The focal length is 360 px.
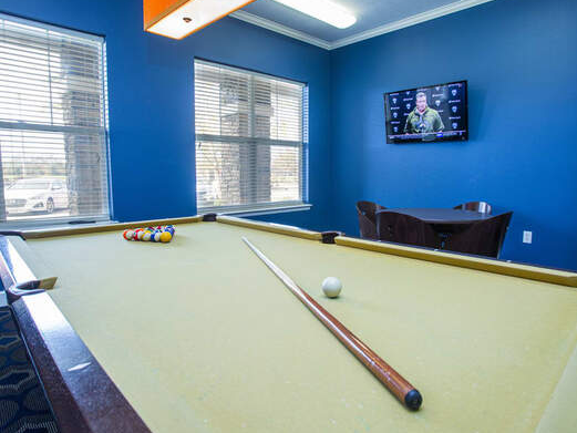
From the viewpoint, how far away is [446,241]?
8.13ft

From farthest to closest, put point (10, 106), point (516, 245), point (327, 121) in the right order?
1. point (327, 121)
2. point (516, 245)
3. point (10, 106)

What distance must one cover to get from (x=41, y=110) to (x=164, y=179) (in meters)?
1.04

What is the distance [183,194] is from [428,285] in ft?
9.43

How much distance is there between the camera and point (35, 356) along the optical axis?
653mm

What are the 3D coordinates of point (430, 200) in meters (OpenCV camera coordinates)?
(1.58, -0.17, 3.89)

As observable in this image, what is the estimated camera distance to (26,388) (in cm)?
175

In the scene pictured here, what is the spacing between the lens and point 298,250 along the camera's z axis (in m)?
1.67

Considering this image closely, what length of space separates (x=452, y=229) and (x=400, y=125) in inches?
75.2

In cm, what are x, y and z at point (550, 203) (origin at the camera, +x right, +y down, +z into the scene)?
(234, -12, 305)

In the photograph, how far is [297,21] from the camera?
397cm

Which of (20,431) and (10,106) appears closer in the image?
(20,431)

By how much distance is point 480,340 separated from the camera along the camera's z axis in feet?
2.47

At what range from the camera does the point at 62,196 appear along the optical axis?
297 centimetres

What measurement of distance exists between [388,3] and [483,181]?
2007 millimetres

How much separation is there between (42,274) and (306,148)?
3.69 m

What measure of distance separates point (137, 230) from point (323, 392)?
5.66 feet

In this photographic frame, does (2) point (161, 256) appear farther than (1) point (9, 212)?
No

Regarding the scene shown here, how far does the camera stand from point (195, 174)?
364 cm

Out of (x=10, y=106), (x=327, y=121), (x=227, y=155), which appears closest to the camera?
(x=10, y=106)

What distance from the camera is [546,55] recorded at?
119 inches

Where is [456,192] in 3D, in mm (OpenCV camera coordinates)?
(1777, -257, 3669)

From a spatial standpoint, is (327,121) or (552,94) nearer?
(552,94)
